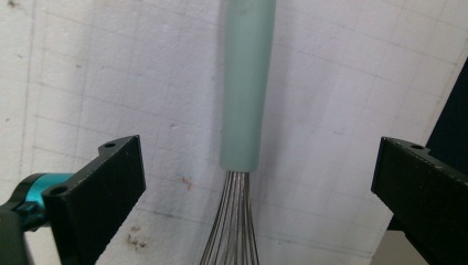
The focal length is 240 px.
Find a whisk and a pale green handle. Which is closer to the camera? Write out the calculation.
Whisk: at (231, 245), depth ≈ 16.4 cm
Pale green handle: at (251, 13), depth ≈ 11.4 cm
Compare the depths: 11.4 < 16.4
Closer: pale green handle
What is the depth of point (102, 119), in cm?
14.2
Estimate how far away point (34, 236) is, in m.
0.155
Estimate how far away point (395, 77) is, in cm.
14.6
